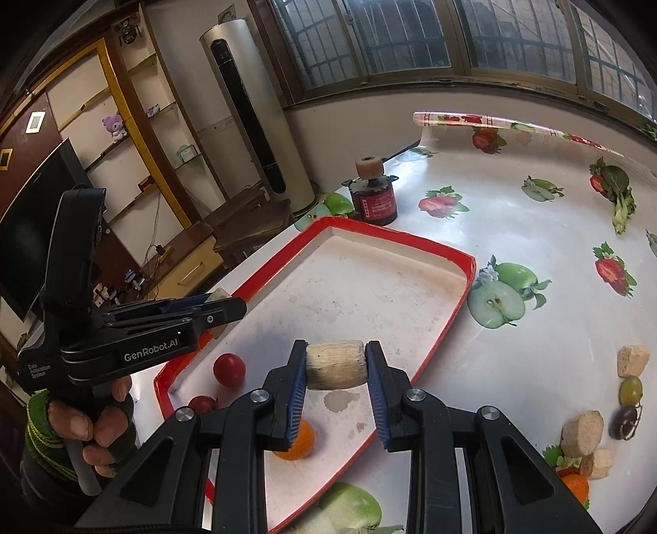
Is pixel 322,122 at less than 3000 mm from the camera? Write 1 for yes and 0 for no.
1

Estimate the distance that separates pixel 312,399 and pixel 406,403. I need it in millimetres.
139 mm

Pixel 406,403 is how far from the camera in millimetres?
71 mm, roughly.

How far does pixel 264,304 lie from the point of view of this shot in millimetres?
Depth: 285 mm.

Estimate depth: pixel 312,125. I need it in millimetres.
The depth is 1663 mm.

